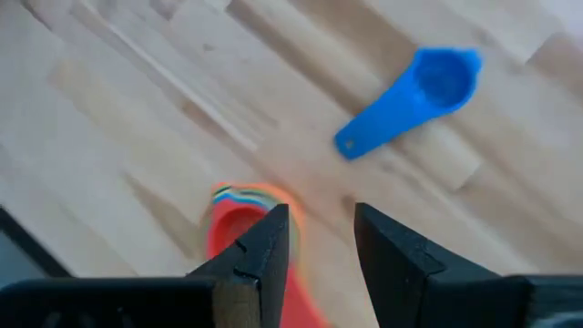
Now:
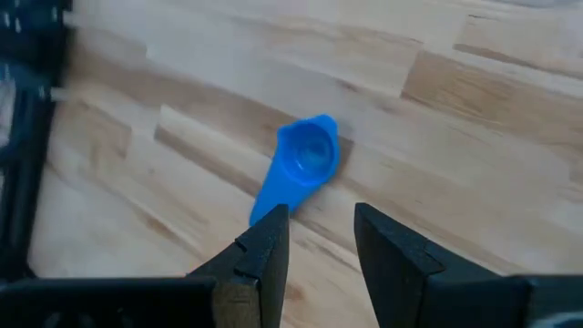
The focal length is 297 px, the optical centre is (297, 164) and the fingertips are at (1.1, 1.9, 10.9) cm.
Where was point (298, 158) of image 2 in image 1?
[427, 83]
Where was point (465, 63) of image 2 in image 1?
out of view
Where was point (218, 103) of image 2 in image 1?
out of view
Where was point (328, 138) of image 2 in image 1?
[468, 73]
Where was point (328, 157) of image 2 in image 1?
[459, 91]
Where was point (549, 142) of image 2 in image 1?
out of view
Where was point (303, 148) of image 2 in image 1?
[437, 75]
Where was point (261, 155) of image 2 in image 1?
[370, 73]
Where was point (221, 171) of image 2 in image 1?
[313, 74]
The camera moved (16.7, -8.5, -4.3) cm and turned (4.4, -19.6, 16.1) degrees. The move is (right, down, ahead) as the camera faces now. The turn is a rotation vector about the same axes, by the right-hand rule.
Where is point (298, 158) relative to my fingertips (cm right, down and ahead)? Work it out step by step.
Same point in image 1: (427, 83)
Lens distortion: small
With the camera's turn undone = (427, 83) rotated by (-4.4, 19.6, -16.1) degrees = (535, 36)
Shift in x = 535 - 298 = 237 px
Pixels from centre = 535 - 297 = 238 px
Depth = (focal length · move right - pixels from centre · move ahead) / shift = (297 · 16.7 - 238 · (-4.3)) / 237 = (4959.9 - (-1023.4)) / 237 = 5983.3 / 237 = 25.2 cm
Right of the camera = (x - centre x) · depth / focal length = (298 - 297) · 25.2 / 297 = 0.1 cm
Down from the camera = (y - centre y) · depth / focal length = (158 - 164) · 25.2 / 297 = -0.5 cm
Offset = (right, down, depth) - fingertips = (0.1, -0.5, 25.2) - (1.1, 1.9, 10.9) = (-1.0, -2.4, 14.3) cm
Between the fingers? no
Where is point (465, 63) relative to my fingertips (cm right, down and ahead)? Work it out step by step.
Same point in image 1: out of view, so can't triangulate
Estimated depth ≈ 20.8 cm
Right of the camera ≈ 11.9 cm
Down from the camera ≈ -7.2 cm
Offset = (right, down, depth) - fingertips = (11.9, -7.2, 20.8) - (1.1, 1.9, 10.9) = (10.8, -9.1, 9.9) cm
Between the fingers? no
